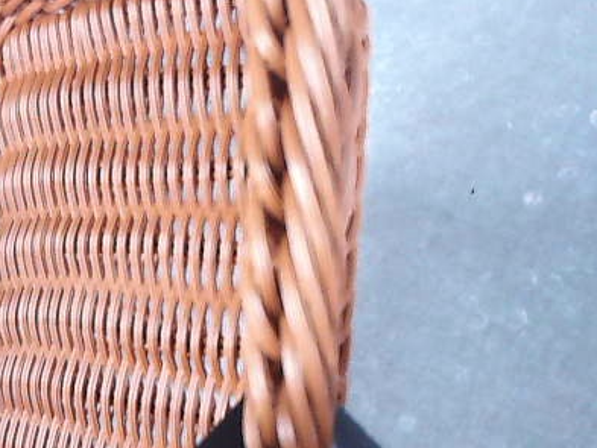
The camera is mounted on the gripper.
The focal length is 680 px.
1. Which is the more faraway one, pixel (454, 424) or the wicker basket at (102, 217)?
pixel (454, 424)
2. Which one is more distant from the lens: pixel (117, 66) or pixel (295, 84)?
pixel (117, 66)
3. Tell me if pixel (148, 90) is farther away than pixel (471, 315).
No
